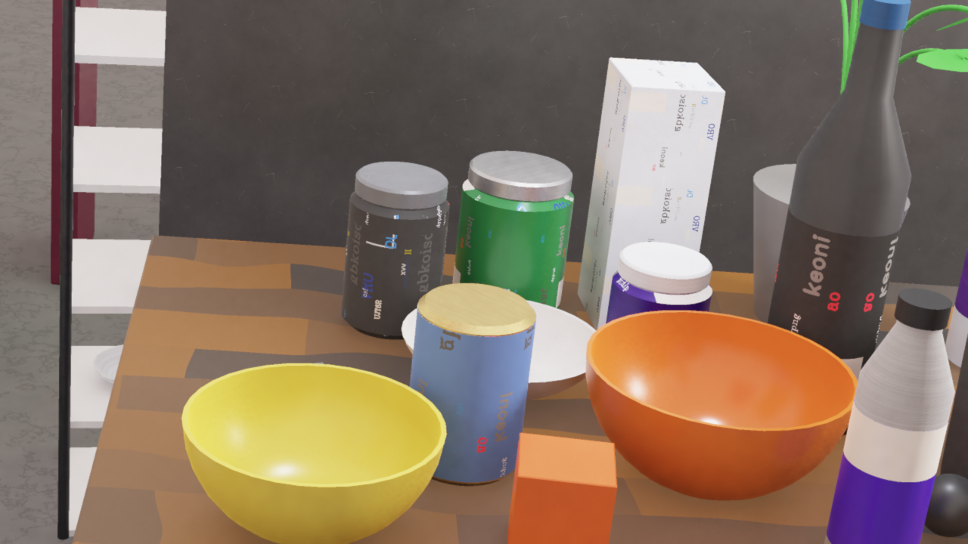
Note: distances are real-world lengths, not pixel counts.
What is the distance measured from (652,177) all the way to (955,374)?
0.929 ft

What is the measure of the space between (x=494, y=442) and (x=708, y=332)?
0.648ft

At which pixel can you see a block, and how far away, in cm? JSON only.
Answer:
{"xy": [562, 491], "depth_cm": 94.9}

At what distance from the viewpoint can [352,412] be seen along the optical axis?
3.424 ft

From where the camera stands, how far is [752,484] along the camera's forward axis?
102.5 cm

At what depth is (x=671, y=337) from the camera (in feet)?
3.784

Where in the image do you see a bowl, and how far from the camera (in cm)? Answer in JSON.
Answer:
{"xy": [720, 391], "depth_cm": 115.4}

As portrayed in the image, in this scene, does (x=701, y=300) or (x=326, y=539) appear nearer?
(x=326, y=539)

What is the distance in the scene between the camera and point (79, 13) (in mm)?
2358

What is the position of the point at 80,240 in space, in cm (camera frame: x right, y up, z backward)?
(-60.5, 4.7, -252.1)

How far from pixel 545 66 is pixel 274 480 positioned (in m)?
0.746

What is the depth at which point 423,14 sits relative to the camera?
1.536 m

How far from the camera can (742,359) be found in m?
1.154

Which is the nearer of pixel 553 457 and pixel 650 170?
pixel 553 457

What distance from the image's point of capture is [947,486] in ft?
3.408

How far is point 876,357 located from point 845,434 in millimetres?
221

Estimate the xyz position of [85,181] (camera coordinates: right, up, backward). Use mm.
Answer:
(-532, 121, -2249)

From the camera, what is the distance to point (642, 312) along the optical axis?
1173 mm

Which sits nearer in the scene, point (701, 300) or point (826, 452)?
point (826, 452)
